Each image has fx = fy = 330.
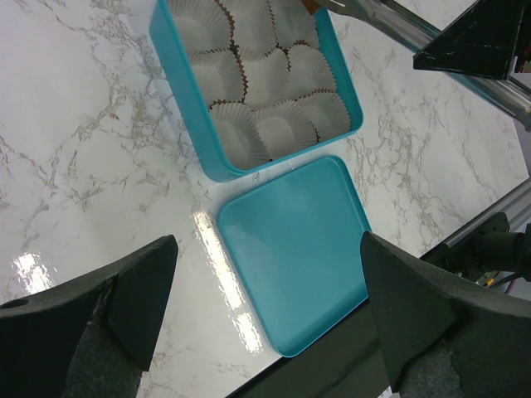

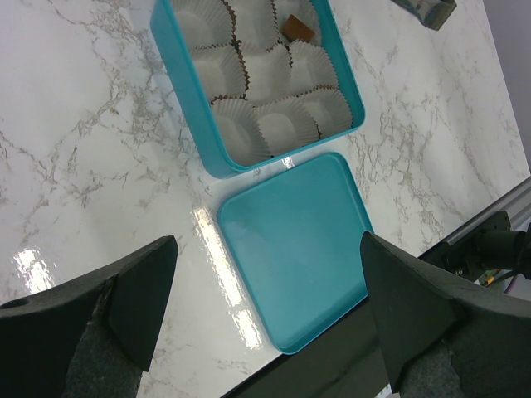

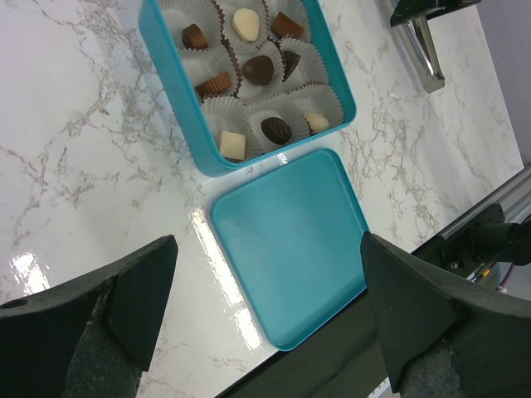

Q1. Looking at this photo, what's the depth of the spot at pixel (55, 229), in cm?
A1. 27.1 centimetres

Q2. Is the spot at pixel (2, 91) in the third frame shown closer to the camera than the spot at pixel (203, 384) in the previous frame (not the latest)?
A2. yes

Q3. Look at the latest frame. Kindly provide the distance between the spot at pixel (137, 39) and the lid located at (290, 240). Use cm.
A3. 26.5 centimetres

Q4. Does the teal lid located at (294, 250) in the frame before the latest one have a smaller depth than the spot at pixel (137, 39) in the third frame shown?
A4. no

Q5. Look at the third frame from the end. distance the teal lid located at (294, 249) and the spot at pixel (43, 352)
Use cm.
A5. 32.8 centimetres

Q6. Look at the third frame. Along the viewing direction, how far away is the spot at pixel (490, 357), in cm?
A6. 6.1 centimetres

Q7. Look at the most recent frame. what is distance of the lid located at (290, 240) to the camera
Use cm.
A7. 38.2 centimetres

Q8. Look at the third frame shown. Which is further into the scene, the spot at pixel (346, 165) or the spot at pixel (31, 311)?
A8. the spot at pixel (346, 165)

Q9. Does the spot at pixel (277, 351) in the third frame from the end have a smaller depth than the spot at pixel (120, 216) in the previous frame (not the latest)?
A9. no

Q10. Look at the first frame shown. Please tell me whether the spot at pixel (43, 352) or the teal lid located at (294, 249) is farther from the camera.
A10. the teal lid located at (294, 249)

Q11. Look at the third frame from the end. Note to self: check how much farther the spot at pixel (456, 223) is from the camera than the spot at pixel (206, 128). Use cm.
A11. 24.3 centimetres

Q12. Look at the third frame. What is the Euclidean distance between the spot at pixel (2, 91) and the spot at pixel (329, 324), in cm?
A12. 39.9 centimetres

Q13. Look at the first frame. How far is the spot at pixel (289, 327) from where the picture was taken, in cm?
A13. 36.7 centimetres

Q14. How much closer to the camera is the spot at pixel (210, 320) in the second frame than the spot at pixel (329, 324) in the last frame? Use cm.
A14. 6.9 centimetres

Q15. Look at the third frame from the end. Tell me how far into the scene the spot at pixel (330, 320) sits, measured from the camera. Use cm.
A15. 39.4 centimetres

